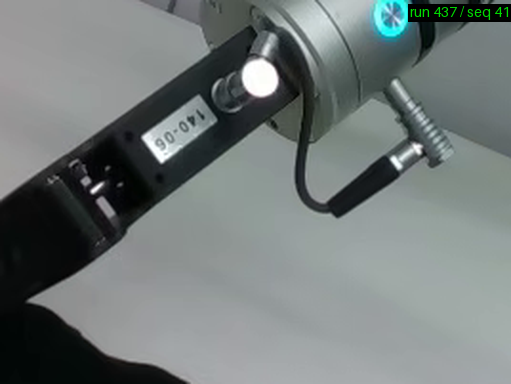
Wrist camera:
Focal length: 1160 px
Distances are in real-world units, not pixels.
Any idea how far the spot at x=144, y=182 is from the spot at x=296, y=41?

Roughly 6.4 centimetres.

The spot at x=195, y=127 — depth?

Roughly 35.6 centimetres.

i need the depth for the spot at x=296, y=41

Roughly 36.0 centimetres.

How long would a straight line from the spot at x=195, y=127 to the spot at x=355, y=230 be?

Roughly 27.4 centimetres.

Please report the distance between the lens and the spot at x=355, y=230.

Roughly 61.7 centimetres.

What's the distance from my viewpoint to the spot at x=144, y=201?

Roughly 35.5 centimetres.

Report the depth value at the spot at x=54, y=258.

Roughly 35.6 centimetres.

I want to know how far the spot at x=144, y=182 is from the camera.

Roughly 35.1 centimetres.

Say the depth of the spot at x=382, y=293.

Roughly 56.4 centimetres.

